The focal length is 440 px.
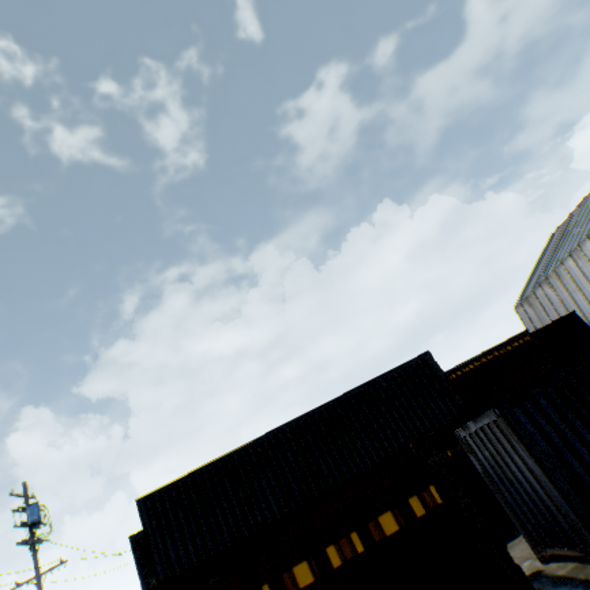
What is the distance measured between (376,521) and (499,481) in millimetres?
7668

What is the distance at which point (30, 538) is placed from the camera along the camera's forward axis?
18.9 metres

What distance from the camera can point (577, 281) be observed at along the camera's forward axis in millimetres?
42372

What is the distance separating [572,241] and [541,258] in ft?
38.3

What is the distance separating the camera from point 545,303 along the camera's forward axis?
47.3m

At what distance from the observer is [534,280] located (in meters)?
50.5

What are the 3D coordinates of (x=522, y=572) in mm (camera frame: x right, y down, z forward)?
(1947, 2361, 4139)

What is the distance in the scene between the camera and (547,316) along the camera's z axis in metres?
47.7

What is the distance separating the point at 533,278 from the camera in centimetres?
5174

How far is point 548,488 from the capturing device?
8941 millimetres

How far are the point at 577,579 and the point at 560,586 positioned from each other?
0.32 metres

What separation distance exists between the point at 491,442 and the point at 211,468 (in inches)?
384

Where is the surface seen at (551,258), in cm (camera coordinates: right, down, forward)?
(2767, -434, 4889)

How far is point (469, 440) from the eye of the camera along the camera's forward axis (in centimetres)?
1111

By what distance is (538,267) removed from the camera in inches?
2064

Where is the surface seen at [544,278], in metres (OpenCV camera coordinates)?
(25.53, -2.02, 46.50)

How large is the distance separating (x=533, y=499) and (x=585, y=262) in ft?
126
